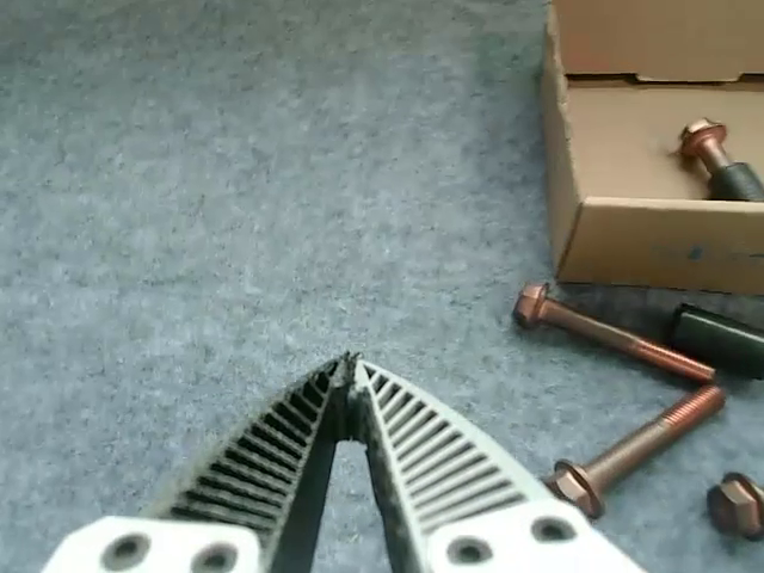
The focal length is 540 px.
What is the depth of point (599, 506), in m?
0.17
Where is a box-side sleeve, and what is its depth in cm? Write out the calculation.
Location: (716, 328)
Endpoints: (711, 365), (728, 318)
Size in the image = sqrt((728 - 711)**2 + (365 - 318)**2) = 50 px
True size ~ 1.9 cm
Distance from the camera = focal length * true size / size in the image = 540 * 1.9 / 50 = 20.5 cm
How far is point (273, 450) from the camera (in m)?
0.10
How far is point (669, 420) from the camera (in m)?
0.19
